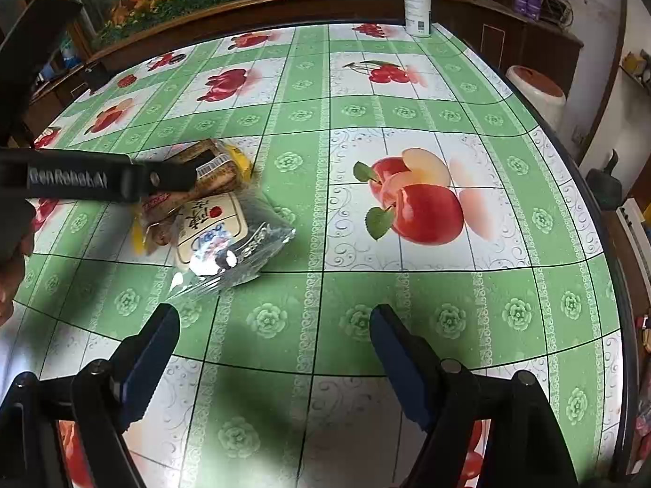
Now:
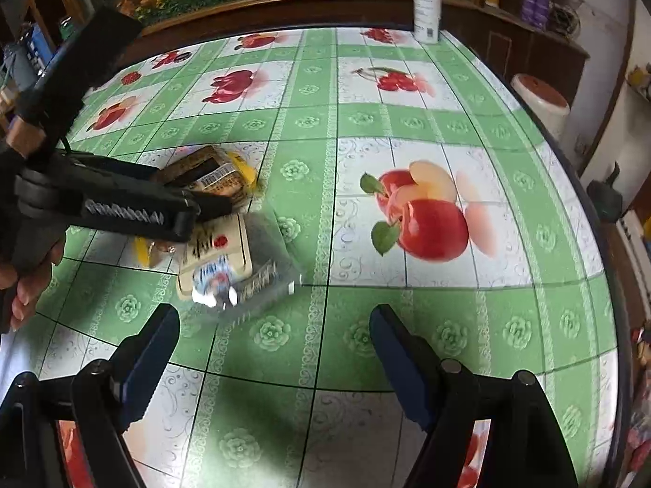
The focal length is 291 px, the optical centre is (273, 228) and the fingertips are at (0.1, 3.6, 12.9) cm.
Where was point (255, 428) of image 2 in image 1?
[253, 417]
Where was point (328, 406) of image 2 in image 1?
[326, 392]
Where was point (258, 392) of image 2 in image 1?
[256, 380]
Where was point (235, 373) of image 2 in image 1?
[233, 361]
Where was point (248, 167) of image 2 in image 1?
[243, 157]
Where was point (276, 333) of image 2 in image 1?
[273, 320]
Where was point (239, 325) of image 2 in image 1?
[236, 313]
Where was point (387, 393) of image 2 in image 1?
[386, 377]
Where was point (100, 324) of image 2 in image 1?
[100, 318]
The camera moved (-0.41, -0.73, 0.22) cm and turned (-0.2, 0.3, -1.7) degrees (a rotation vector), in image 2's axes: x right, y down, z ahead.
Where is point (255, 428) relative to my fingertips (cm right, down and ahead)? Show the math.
In image 1: (253, 417)
Lens distortion: too large to triangulate
Depth by eye ≈ 12.0 cm
Right of the camera ≈ -0.9 cm
Down from the camera ≈ 10.0 cm
Offset = (right, down, depth) - fingertips = (-0.9, 10.0, 12.0) - (0.1, 3.6, 12.9) = (-1.0, 6.4, -0.9) cm
Between the fingers? no
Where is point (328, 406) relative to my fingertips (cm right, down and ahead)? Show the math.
In image 1: (326, 392)
Lens distortion: too large to triangulate
Depth by eye ≈ 12.1 cm
Right of the camera ≈ 2.7 cm
Down from the camera ≈ 8.7 cm
Offset = (right, down, depth) - fingertips = (2.7, 8.7, 12.1) - (0.1, 3.6, 12.9) = (2.6, 5.1, -0.8) cm
Between the fingers? no
